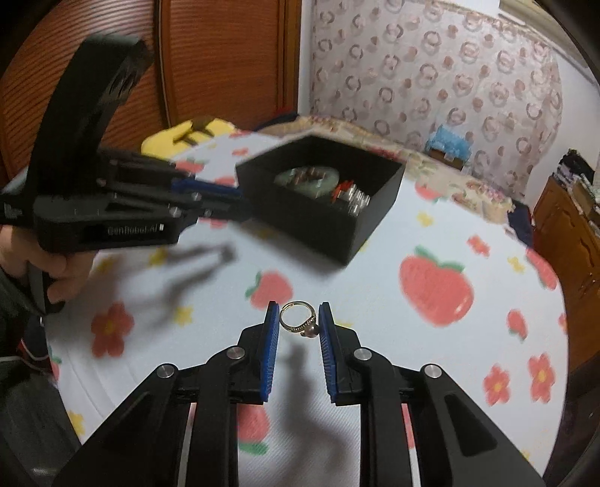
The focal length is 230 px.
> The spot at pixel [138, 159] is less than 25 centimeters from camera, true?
Yes
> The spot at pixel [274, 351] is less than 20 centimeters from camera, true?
Yes
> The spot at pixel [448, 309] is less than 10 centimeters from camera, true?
No
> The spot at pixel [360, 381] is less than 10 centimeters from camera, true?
Yes
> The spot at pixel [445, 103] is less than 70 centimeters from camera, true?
No
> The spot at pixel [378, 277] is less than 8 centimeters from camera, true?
No
